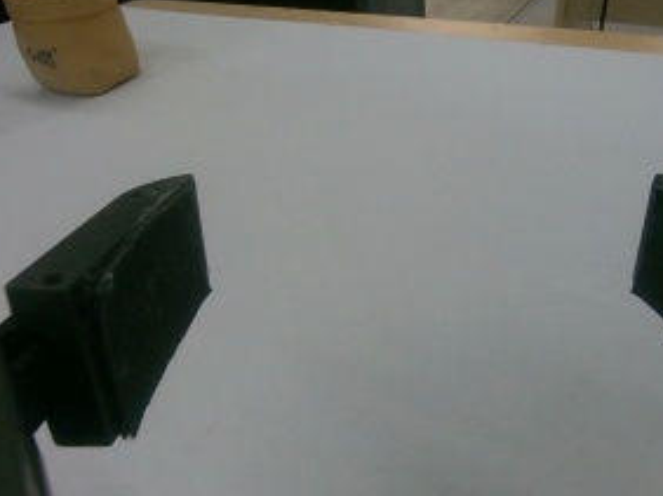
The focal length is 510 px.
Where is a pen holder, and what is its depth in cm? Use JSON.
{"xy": [69, 22], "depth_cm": 36.1}
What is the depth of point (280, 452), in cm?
15.6
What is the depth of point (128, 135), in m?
0.34
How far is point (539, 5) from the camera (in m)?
2.75
